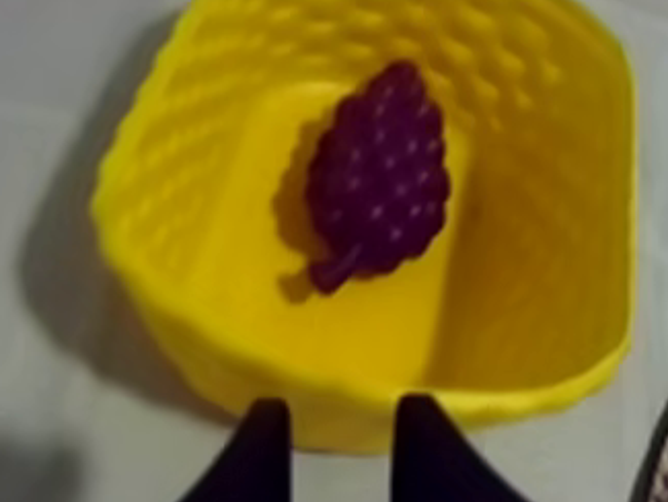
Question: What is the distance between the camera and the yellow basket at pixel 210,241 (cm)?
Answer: 37.2 cm

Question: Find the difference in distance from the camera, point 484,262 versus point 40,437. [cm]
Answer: 8.0 cm

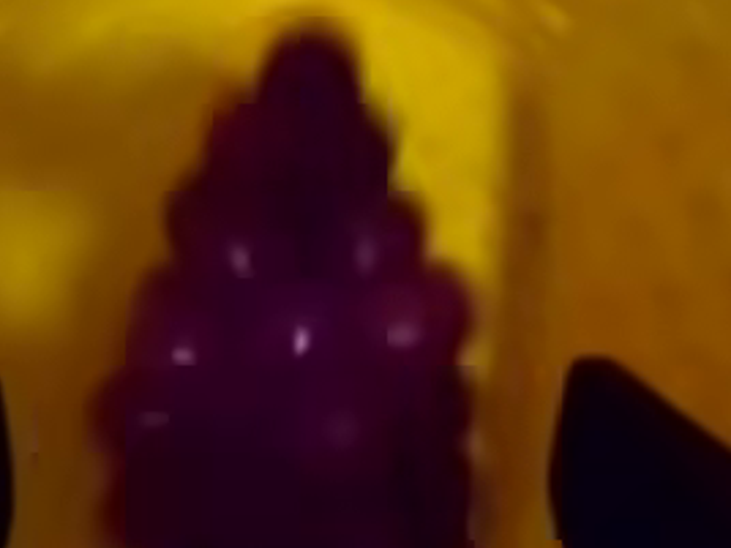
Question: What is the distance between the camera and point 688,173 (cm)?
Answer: 19.6 cm

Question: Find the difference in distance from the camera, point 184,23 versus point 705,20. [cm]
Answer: 5.5 cm

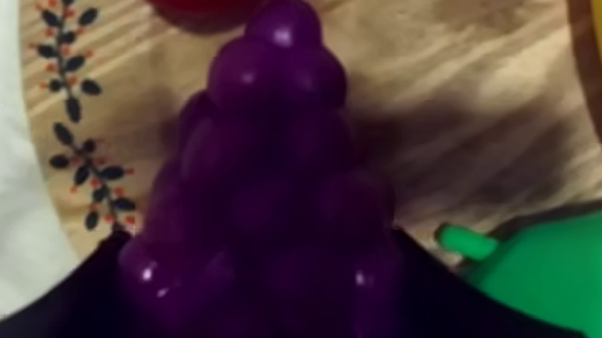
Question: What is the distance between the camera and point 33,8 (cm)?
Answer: 16.3 cm

